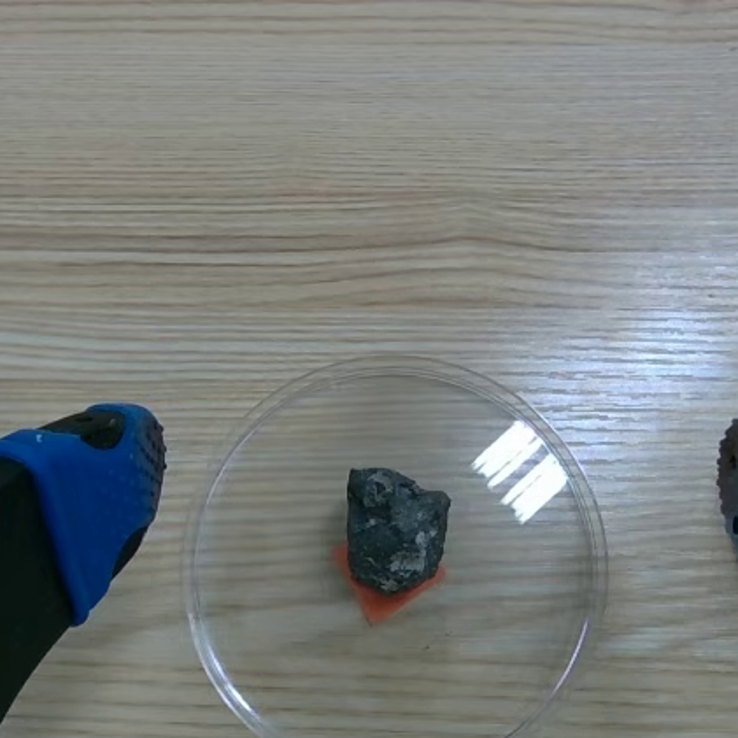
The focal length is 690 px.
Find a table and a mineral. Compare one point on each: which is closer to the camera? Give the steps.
Table: pixel (376, 176), depth ≈ 19.5 cm
Mineral: pixel (397, 532), depth ≈ 14.5 cm
Depths: 14.5 < 19.5
Closer to the camera: mineral
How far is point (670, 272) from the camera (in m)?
0.185
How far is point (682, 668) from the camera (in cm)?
15.5
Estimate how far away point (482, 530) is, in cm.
16.5
